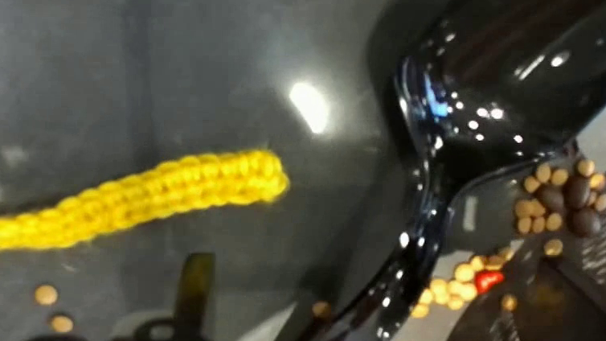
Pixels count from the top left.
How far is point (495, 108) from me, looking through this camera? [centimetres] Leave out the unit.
16.0
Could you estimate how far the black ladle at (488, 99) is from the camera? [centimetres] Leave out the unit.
15.9
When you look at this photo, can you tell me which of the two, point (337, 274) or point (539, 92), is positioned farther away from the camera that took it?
point (337, 274)
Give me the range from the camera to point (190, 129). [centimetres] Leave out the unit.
16.3
